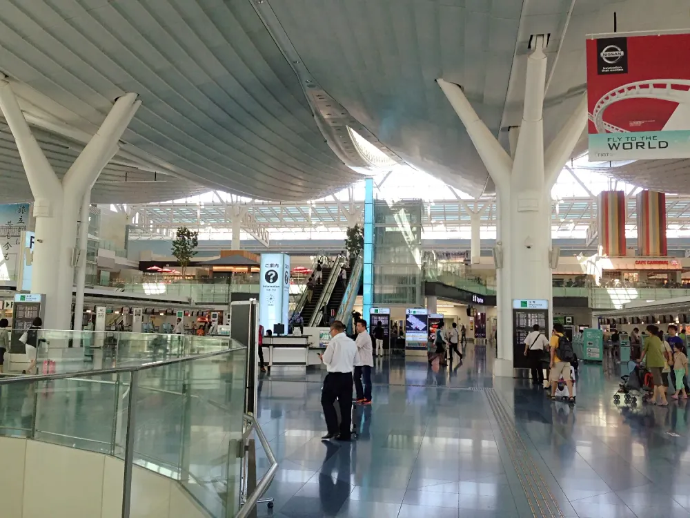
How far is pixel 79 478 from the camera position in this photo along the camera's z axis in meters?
2.56

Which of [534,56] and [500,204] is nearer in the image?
[534,56]

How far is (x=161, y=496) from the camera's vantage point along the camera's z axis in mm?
2650

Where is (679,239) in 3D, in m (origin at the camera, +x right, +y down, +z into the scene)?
(35.90, -2.11, 62.47)

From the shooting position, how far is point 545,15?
10.4 m

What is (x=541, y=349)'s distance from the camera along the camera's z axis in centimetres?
1264

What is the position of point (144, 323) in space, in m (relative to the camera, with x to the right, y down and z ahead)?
(-10.41, 3.35, 30.27)

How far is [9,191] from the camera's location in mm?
29328

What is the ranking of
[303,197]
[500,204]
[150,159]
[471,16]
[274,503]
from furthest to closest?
1. [303,197]
2. [150,159]
3. [500,204]
4. [471,16]
5. [274,503]

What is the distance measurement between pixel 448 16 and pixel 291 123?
34.8ft

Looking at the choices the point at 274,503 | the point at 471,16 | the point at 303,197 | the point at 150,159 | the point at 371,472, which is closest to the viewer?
the point at 274,503

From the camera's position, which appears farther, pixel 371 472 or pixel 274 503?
pixel 371 472

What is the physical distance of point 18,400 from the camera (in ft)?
7.69

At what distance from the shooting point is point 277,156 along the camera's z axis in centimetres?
2452

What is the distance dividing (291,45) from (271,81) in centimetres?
356

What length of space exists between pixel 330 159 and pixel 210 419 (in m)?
24.8

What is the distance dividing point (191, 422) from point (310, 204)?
2291 inches

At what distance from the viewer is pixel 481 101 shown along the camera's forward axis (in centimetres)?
1536

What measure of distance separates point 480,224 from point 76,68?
54990mm

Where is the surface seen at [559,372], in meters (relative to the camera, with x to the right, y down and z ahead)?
(3.87, 2.04, 10.50)

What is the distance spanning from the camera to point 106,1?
11156mm

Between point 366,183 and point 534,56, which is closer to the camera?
point 534,56

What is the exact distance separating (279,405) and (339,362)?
280cm
